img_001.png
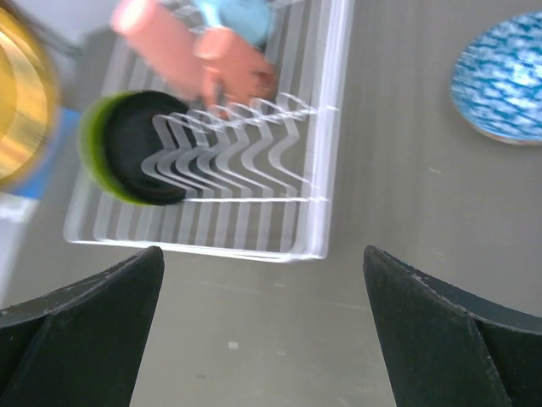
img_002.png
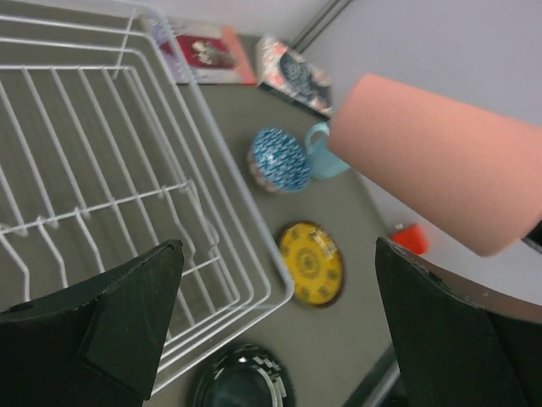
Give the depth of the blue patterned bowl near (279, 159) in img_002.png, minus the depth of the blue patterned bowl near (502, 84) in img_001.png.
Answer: 9.5 in
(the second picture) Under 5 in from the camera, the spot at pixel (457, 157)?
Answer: nope
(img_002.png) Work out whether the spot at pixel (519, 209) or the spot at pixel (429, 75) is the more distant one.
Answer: the spot at pixel (429, 75)
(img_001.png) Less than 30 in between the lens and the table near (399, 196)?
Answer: yep
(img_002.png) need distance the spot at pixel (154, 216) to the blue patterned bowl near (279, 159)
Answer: 8.9 in
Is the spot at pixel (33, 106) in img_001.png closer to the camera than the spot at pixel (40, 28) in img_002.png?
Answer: yep
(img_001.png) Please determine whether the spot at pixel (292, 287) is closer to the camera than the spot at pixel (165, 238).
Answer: yep
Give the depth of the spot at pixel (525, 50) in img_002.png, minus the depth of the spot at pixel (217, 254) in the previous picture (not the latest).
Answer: 4.9 in
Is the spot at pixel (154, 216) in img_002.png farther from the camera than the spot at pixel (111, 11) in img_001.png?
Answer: nope
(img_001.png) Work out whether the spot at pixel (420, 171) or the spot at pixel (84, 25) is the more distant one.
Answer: the spot at pixel (84, 25)
